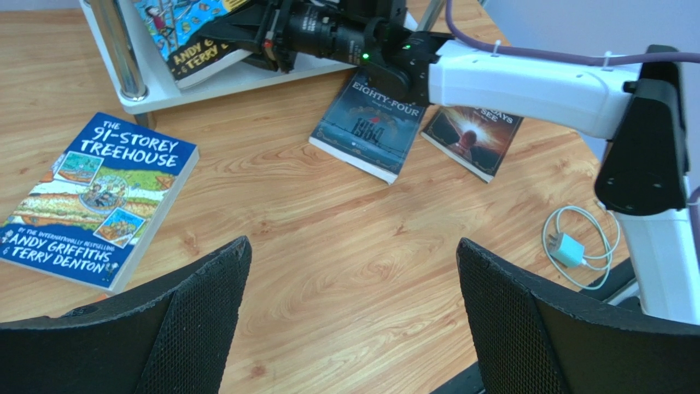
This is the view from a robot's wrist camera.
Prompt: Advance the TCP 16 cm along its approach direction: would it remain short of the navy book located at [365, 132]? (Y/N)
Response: Y

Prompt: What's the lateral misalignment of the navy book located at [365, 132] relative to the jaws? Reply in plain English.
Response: The arm's lateral step to align the jaws with the navy book located at [365, 132] is 1.4 cm to the right.

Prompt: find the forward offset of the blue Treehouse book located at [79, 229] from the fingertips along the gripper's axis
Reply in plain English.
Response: The forward distance from the fingertips along the gripper's pointing direction to the blue Treehouse book located at [79, 229] is 13.7 cm.

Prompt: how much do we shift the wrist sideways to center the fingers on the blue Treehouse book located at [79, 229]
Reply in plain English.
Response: Compared with the fingertips, the blue Treehouse book located at [79, 229] sits off to the side by 30.0 cm to the left.

